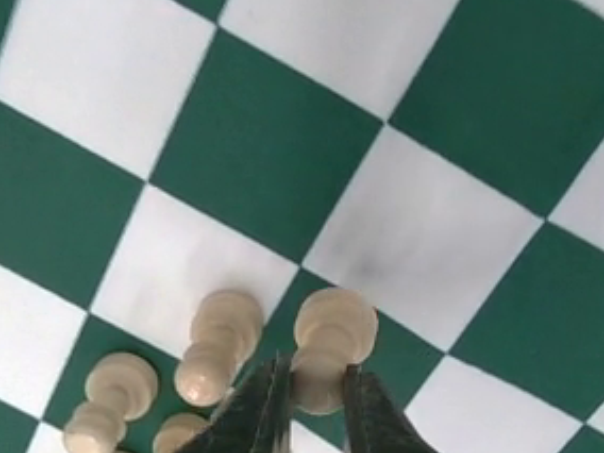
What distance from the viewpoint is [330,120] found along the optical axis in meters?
0.165

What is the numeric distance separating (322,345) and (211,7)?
6.7cm

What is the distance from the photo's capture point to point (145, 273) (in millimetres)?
187

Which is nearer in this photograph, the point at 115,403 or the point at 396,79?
the point at 396,79

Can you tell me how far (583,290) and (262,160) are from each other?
7.1 centimetres

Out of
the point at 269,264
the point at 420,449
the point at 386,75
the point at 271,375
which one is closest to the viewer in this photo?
the point at 420,449

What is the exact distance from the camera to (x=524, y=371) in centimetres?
18.0

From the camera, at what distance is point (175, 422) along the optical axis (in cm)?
19.7

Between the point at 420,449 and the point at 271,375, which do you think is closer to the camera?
the point at 420,449

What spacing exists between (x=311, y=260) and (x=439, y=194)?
1.21 inches

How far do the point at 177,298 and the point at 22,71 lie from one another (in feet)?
0.189

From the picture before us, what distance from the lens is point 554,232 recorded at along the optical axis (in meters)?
0.166

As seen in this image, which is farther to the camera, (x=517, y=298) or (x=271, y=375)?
(x=517, y=298)

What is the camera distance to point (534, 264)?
0.170 metres

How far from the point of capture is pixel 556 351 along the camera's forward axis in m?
0.177

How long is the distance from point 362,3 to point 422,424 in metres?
0.094

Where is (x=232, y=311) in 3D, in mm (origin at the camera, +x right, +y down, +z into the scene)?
(-15, 19, 180)

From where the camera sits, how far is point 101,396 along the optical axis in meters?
0.187

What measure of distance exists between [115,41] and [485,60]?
0.071 metres

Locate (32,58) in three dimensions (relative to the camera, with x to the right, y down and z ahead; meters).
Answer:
(-0.054, -0.033, 0.171)

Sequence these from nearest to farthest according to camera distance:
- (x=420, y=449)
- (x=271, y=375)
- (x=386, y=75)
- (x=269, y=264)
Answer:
1. (x=420, y=449)
2. (x=271, y=375)
3. (x=386, y=75)
4. (x=269, y=264)

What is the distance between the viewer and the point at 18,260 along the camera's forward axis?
0.626ft

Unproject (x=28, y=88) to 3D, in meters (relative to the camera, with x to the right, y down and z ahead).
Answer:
(-0.056, -0.028, 0.174)
